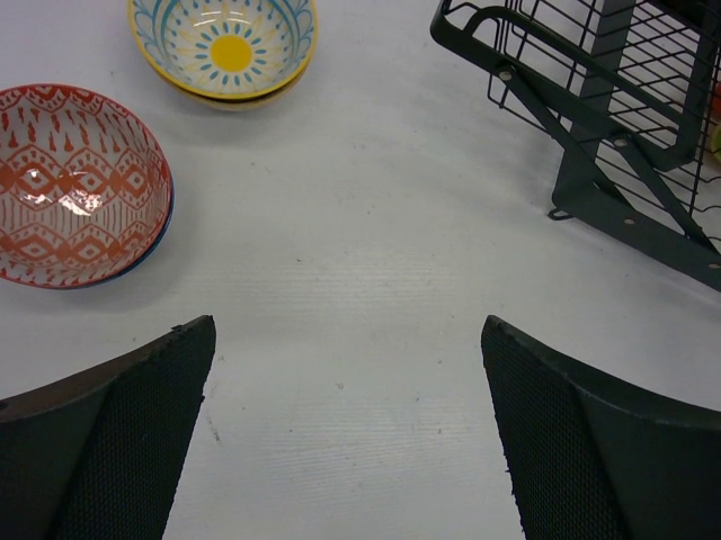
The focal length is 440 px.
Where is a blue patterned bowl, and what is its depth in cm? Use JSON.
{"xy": [223, 50], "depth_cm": 33.8}
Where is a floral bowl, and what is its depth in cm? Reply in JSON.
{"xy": [86, 182], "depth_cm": 29.1}
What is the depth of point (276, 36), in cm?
34.1
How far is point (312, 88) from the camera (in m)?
0.376
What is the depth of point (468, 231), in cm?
39.5
